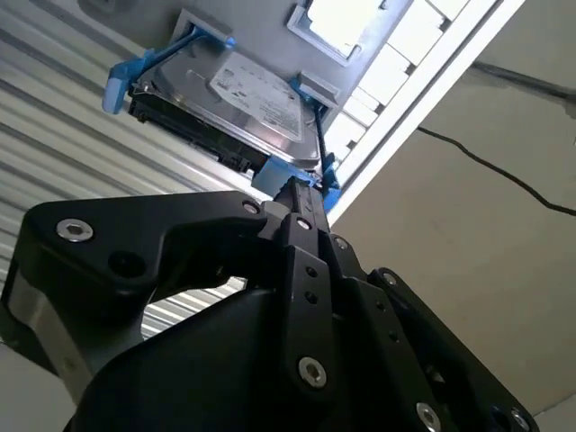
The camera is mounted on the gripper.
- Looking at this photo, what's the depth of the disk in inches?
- 7.9 inches
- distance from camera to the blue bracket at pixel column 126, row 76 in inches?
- 5.9 inches
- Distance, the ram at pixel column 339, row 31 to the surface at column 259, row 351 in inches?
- I can't spot any ram.
